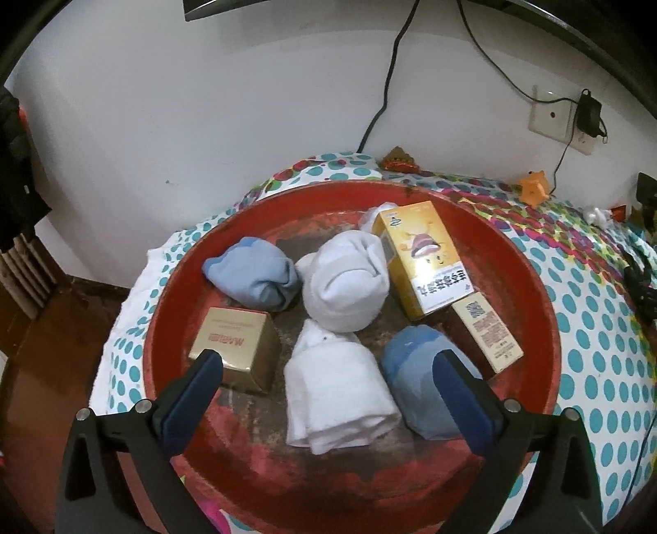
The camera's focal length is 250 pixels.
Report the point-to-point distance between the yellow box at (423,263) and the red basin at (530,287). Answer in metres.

0.104

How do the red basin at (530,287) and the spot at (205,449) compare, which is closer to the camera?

spot at (205,449)

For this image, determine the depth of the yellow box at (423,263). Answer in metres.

0.175

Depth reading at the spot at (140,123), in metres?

0.364

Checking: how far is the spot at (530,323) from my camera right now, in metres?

0.155

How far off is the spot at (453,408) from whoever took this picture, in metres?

0.082

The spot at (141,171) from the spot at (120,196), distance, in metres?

0.169

